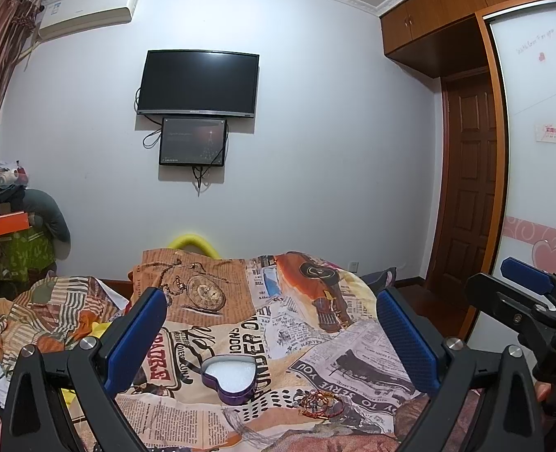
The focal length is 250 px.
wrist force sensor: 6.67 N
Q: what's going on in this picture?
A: a robot gripper is reaching over a bed with a newspaper-print cover, with a purple heart-shaped container on it and two screens on the wall behind.
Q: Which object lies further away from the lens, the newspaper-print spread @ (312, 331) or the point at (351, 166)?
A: The point at (351, 166)
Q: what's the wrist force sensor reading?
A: 6.67 N
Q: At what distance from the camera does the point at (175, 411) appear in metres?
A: 0.28 metres
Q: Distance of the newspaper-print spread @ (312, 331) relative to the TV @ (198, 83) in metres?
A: 1.46 metres
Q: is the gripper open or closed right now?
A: it's open
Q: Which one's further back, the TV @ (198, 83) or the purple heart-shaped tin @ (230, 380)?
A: The TV
